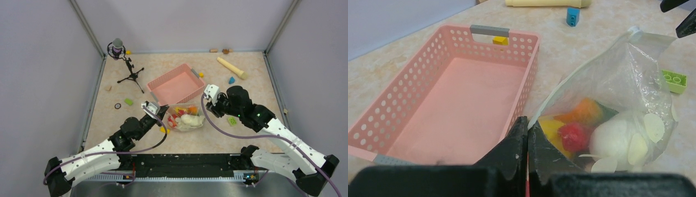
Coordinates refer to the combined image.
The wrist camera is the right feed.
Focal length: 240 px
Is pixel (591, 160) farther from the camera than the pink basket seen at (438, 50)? No
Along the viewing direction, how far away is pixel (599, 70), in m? Pixel (599, 70) sits about 0.222 m away.
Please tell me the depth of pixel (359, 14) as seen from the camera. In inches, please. It's about 21.5 in away.
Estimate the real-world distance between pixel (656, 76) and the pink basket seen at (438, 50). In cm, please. ~39.3 cm
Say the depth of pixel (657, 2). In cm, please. That's 64.4 cm.
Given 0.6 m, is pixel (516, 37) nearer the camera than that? Yes
